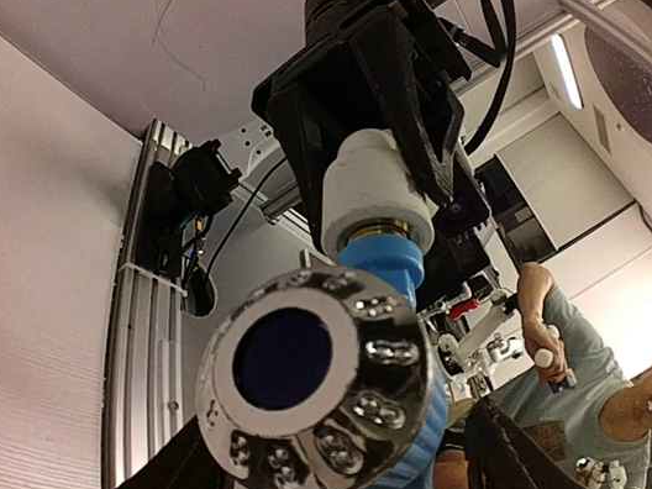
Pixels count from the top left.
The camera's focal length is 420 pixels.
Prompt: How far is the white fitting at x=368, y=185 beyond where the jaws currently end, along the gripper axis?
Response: 5.9 centimeters

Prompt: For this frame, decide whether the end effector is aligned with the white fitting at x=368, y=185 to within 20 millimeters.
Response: no

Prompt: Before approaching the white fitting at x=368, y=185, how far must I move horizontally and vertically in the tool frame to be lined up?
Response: right: 0.3 centimeters, up: 3.5 centimeters

